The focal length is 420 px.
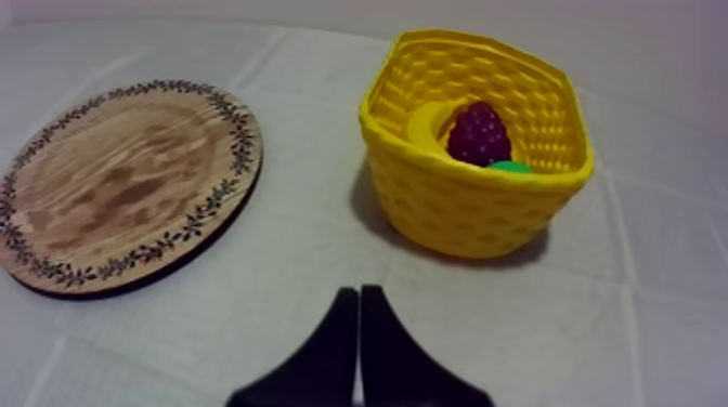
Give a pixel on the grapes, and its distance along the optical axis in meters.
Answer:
(478, 133), 0.375 meters

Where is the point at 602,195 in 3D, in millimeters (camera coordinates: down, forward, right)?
(-11, 414, 248)

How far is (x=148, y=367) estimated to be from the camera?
0.781ft

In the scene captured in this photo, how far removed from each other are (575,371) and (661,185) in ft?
1.023

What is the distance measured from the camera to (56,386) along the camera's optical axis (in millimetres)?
211

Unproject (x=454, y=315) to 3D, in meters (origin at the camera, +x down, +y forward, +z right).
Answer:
(0.081, 0.298, 0.057)

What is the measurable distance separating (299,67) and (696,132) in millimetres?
659

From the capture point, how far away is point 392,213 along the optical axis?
0.329 m

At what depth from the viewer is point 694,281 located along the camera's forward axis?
0.342 meters

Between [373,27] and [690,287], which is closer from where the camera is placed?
[690,287]

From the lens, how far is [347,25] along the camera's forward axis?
60.3cm

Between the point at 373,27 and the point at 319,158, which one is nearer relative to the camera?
the point at 319,158

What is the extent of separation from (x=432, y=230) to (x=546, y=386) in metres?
0.145

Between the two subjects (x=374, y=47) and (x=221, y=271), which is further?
(x=374, y=47)

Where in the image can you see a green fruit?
(510, 165)

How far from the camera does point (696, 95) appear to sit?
1.826 feet

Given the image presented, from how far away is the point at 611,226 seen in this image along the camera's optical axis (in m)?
0.382

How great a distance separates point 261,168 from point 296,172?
33mm

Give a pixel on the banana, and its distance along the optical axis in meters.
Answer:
(425, 125), 0.398 meters

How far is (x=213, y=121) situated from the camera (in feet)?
1.351
